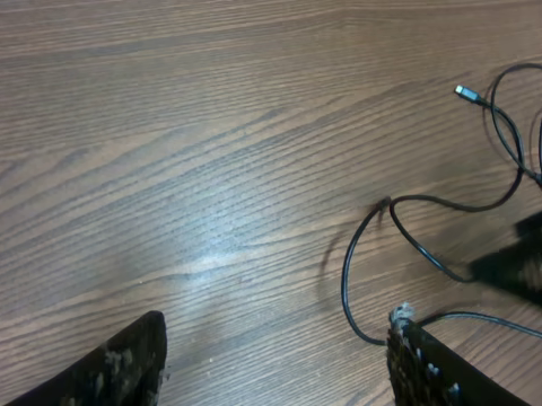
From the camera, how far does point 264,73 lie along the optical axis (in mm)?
377

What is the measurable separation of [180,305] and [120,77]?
0.21 m

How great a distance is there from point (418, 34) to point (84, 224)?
0.43 meters

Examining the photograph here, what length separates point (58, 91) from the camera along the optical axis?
322 mm

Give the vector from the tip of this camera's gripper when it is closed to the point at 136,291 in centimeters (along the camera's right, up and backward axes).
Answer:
(-11.3, -3.9, -21.0)

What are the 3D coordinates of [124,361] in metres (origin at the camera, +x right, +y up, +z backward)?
(-0.028, -0.031, -0.071)

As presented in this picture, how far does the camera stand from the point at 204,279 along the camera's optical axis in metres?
0.32

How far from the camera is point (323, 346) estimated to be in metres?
0.34

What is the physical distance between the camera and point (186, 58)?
0.36m

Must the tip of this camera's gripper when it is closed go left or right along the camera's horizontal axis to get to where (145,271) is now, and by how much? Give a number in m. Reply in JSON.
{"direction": "left", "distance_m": 0.108}

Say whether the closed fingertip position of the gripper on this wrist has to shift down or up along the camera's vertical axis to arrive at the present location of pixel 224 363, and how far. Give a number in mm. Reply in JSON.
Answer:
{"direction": "down", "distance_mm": 102}

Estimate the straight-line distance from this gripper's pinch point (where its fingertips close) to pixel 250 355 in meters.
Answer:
0.24

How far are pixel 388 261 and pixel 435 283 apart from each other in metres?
0.06

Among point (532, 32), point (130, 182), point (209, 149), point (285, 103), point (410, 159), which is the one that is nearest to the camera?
point (130, 182)

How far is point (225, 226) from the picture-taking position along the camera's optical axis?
335 mm

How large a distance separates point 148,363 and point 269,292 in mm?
255

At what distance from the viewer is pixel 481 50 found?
46.7cm

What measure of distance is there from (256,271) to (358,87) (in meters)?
0.23

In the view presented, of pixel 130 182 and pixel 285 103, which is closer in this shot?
pixel 130 182

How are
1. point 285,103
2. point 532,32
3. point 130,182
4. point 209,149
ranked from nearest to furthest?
point 130,182 < point 209,149 < point 285,103 < point 532,32

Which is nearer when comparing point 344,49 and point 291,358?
point 291,358

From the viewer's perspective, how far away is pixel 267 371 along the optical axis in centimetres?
31.8

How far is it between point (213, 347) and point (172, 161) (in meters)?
0.17

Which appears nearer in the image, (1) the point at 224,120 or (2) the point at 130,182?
(2) the point at 130,182

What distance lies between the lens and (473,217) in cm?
40.9

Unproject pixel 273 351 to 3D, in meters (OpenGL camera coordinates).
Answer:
(0.003, -0.131, -0.323)

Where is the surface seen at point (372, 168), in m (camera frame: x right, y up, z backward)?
(0.108, 0.037, -0.387)
